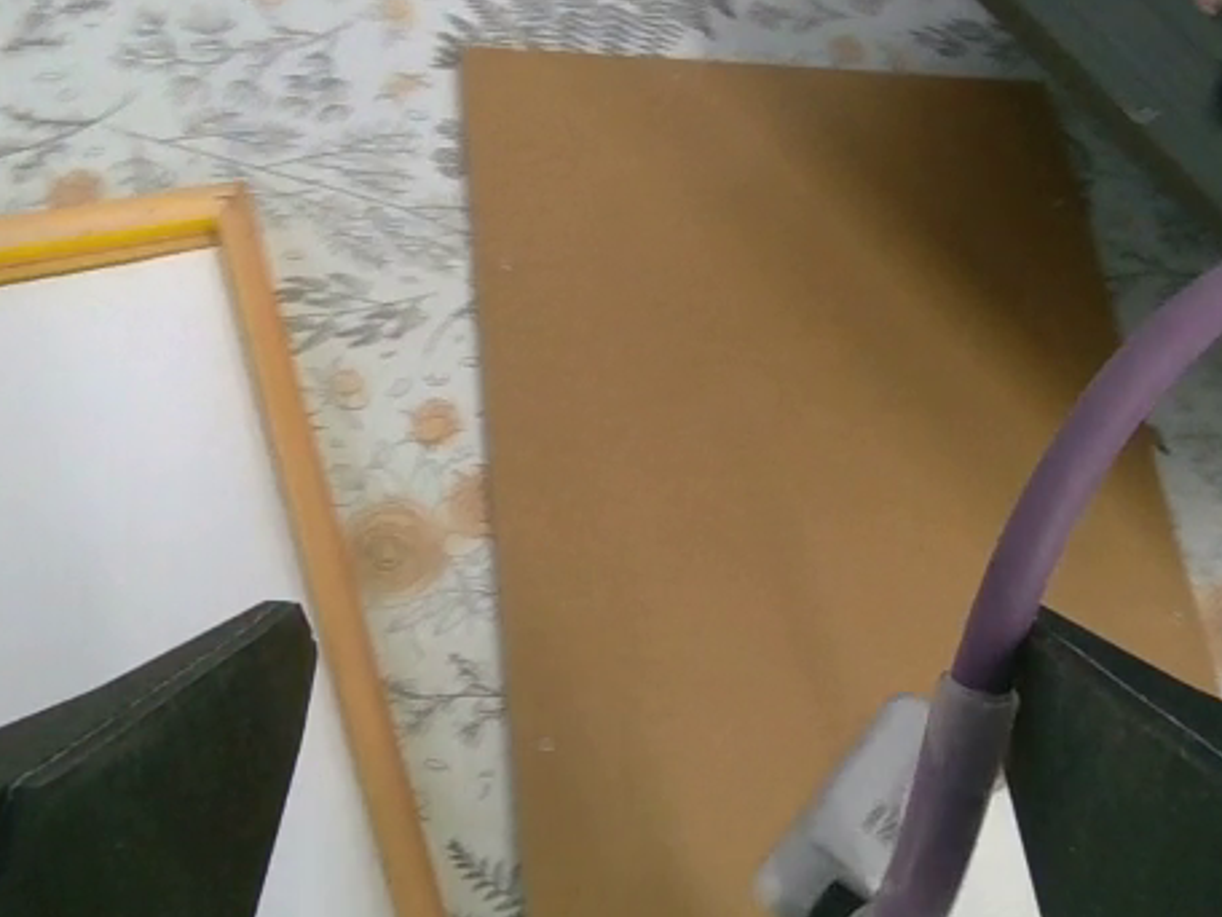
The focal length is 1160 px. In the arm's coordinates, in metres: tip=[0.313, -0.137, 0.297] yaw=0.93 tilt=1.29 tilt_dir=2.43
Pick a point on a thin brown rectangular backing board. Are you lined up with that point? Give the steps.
Thin brown rectangular backing board: at (799, 333)
Spot straight below the gripper: (469, 838)
Error right in the image: about 0.130 m
Error up in the image: about 0.218 m
Image right, in the arm's axes = (cos(yaw), sin(yaw)) = (cos(0.93), sin(0.93)) = (0.598, 0.802)
Image up, in the arm's axes = (-sin(yaw), cos(yaw)) = (-0.802, 0.598)
Move = error right * image right + error up * image up = 0.130 * (0.598, 0.802) + 0.218 * (-0.802, 0.598) = (-0.097, 0.235) m
Goal = tip + move = (0.313, -0.137) + (-0.097, 0.235) = (0.216, 0.098) m
Distance to move = sqrt((-0.097)^2 + 0.235^2) = 0.254 m
Lined up (within 0.02 m)? 0.254 >= 0.02, so no
